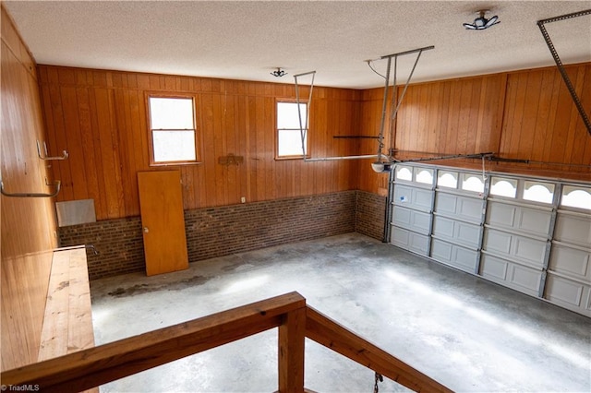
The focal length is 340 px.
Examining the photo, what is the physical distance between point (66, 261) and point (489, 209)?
244 inches

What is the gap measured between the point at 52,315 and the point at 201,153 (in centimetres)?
428

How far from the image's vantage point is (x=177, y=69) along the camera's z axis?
17.7ft

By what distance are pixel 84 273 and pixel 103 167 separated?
9.62ft

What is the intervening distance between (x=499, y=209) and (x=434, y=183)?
1.31m

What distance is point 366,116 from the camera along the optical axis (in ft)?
27.3

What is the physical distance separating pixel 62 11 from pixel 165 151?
12.4 feet

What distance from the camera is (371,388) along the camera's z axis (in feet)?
11.7

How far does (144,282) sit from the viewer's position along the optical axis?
19.2ft

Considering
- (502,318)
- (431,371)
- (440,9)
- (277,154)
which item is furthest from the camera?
(277,154)

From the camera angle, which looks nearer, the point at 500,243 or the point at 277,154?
the point at 500,243

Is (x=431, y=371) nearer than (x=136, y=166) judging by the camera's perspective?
Yes

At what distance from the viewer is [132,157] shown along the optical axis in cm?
595

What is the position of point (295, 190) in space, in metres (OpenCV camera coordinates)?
(0.01, -0.14, 7.86)

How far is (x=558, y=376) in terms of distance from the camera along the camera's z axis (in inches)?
147

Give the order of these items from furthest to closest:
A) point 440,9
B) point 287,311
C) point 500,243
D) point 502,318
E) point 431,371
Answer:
point 500,243
point 502,318
point 431,371
point 440,9
point 287,311

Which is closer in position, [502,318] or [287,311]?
[287,311]

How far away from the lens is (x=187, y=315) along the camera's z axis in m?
4.82

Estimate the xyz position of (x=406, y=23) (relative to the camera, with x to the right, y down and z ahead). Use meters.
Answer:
(0.93, -1.45, 2.89)

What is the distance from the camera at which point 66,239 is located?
18.6 feet

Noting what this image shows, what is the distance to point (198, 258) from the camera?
6824 millimetres

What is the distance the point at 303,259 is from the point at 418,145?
3.35m

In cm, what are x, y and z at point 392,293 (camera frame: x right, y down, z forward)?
(157, 157, 554)
